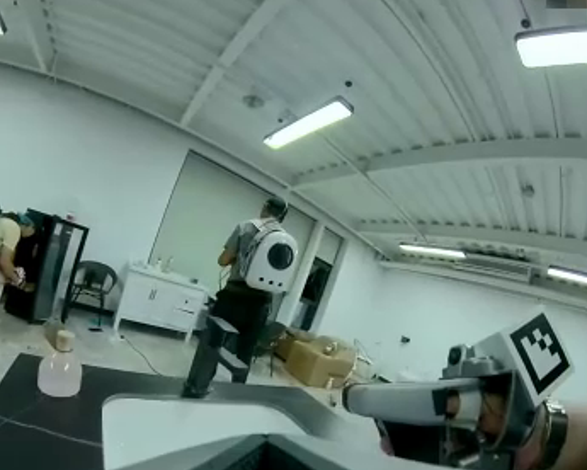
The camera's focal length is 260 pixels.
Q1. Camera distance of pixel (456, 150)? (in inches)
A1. 88.4 inches

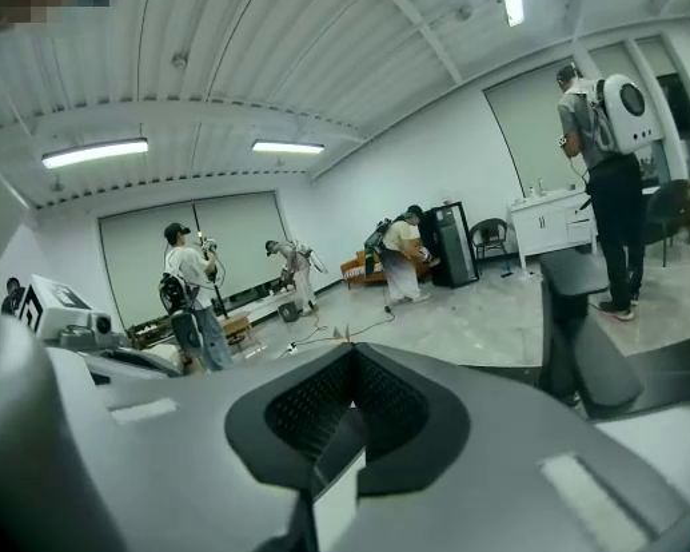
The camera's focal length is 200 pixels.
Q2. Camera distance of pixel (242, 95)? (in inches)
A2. 60.7 inches

